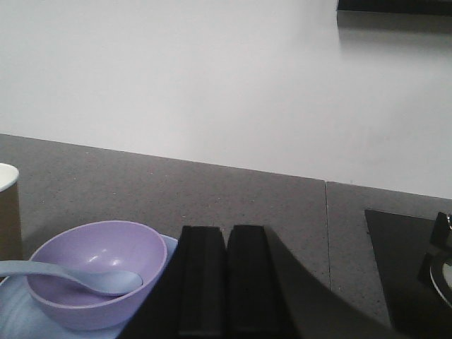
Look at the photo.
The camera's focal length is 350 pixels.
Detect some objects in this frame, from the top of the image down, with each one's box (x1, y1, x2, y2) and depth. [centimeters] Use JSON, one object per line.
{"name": "black cooktop", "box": [366, 210, 452, 339], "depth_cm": 38.2}
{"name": "purple bowl", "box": [26, 220, 167, 330], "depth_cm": 41.3}
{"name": "light blue spoon", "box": [0, 261, 143, 296], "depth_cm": 38.7}

